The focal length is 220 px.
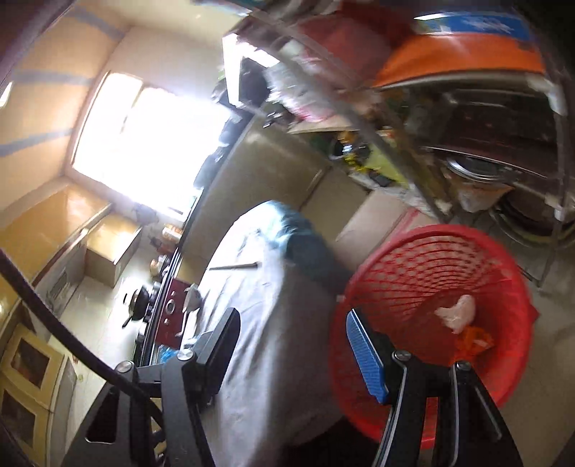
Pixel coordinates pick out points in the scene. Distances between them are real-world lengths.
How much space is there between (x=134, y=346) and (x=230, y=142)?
1.710 m

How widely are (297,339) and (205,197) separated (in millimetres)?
1545

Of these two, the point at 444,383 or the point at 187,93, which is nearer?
the point at 444,383

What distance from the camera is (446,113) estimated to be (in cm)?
31.6

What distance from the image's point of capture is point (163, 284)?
4.301 feet

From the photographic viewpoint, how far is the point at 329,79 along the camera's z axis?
0.299 meters

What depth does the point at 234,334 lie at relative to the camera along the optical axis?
0.346 feet

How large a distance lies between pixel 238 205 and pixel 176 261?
0.662 meters

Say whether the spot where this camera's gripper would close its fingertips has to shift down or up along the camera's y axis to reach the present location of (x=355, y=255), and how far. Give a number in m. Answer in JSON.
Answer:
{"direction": "up", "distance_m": 0.033}

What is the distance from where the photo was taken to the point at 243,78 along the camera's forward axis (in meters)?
0.503

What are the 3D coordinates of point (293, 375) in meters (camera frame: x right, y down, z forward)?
(0.003, 0.152, 0.247)

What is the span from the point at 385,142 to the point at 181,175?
2.154m

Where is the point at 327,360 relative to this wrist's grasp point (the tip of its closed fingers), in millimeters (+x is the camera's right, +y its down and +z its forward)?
(46, 100, 129)

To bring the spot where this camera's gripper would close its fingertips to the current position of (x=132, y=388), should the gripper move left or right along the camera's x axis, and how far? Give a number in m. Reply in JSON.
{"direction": "left", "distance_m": 0.057}

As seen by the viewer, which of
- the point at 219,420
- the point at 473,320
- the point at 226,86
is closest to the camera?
the point at 473,320

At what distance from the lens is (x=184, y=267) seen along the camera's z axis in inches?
62.65

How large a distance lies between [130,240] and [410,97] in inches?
91.04

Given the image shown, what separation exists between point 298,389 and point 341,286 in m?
0.165

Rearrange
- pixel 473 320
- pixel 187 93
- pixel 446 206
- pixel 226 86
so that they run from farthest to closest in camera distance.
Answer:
1. pixel 187 93
2. pixel 226 86
3. pixel 446 206
4. pixel 473 320

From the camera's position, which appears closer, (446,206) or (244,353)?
(244,353)

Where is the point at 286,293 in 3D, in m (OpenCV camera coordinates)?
(-0.006, 0.055, 0.299)

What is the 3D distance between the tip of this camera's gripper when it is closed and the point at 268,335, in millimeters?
185

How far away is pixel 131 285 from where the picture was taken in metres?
1.716

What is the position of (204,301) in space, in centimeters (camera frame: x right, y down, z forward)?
(-31.9, 17.7, 75.9)

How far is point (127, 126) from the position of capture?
1.519 m

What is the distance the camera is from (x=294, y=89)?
1.478 ft
